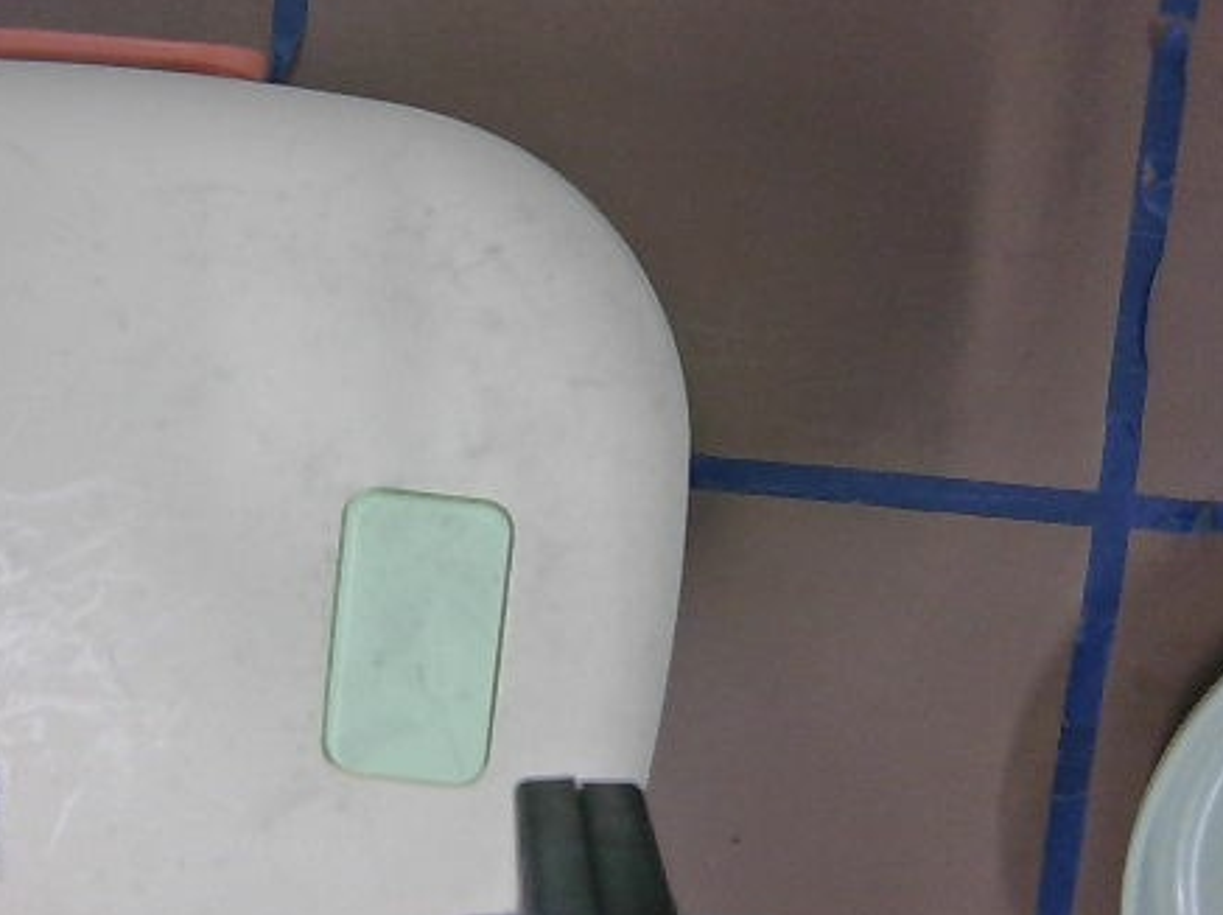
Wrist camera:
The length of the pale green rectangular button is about 4.6 centimeters.
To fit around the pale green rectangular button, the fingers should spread 2.6 centimeters.
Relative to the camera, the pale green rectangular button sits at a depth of 19.6 centimeters.
